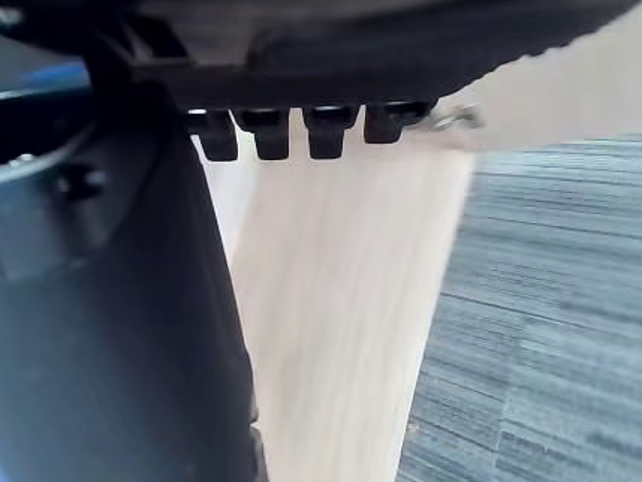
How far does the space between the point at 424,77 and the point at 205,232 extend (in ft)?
0.132

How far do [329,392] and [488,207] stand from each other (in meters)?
0.347

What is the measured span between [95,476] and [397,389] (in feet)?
2.014

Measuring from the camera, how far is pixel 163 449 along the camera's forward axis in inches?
2.50

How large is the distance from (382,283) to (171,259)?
2.008ft

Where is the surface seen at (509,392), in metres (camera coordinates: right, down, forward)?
(0.236, 0.191, 0.604)

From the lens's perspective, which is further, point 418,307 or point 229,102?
point 418,307

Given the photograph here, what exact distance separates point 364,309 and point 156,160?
2.050ft

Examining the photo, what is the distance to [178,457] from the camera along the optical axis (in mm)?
65

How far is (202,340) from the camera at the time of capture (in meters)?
0.066

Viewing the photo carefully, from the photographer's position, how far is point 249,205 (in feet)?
2.639

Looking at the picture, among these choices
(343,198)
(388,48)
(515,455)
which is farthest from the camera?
(343,198)

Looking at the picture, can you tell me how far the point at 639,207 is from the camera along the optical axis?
0.563 meters

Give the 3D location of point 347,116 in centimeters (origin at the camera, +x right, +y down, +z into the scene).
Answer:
(0.6, -2.8, 10.1)

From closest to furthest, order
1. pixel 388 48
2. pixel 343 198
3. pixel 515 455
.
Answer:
pixel 388 48, pixel 515 455, pixel 343 198

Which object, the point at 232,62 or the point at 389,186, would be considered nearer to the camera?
the point at 232,62

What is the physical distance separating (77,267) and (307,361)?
0.673 meters

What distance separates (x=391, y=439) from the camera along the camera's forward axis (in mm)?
634

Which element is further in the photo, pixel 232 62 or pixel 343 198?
pixel 343 198

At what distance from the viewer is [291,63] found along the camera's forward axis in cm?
6.1

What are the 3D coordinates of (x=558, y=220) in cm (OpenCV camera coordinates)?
(30.1, -2.6, 60.5)

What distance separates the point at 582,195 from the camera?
59.5 cm

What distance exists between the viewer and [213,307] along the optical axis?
6.8cm
